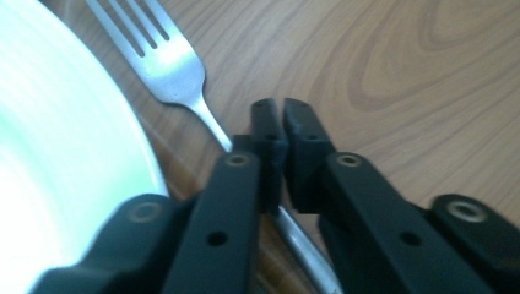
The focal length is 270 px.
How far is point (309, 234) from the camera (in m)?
0.111
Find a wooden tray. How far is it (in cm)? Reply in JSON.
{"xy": [397, 74], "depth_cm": 12.0}
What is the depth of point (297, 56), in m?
0.114
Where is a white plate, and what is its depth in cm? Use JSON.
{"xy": [55, 152], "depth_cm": 7.6}
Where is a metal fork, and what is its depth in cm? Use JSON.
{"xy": [166, 60], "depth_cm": 10.5}
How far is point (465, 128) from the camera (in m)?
0.125
